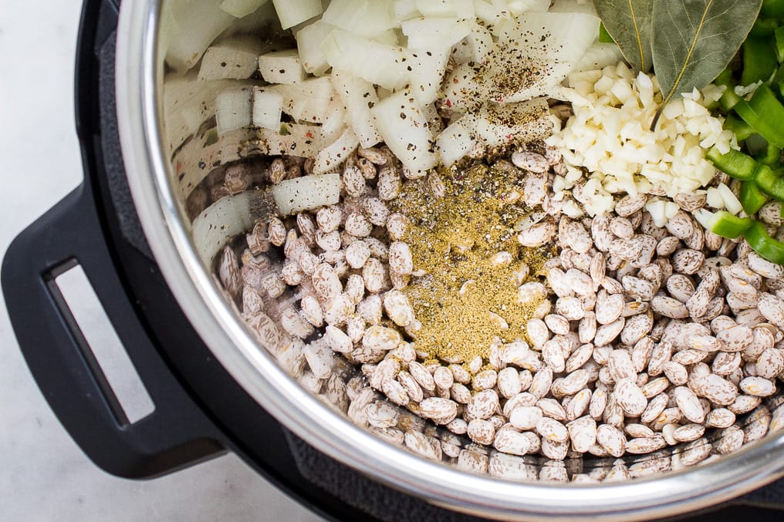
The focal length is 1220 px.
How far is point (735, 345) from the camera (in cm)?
38.0
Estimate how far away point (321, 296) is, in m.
0.385
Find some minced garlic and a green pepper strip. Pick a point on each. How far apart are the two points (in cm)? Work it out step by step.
Minced garlic: pixel (633, 137), depth: about 39.0 cm
Green pepper strip: pixel (755, 238), depth: about 38.4 cm
Difference across the image: about 4.9 cm
Depth difference = 39.0 - 38.4 = 0.6 cm
Distance = sqrt(difference across the image^2 + depth difference^2) = sqrt(4.9^2 + 0.6^2) = 4.9 cm
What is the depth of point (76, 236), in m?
0.352
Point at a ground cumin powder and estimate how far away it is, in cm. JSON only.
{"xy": [468, 261], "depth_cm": 39.7}
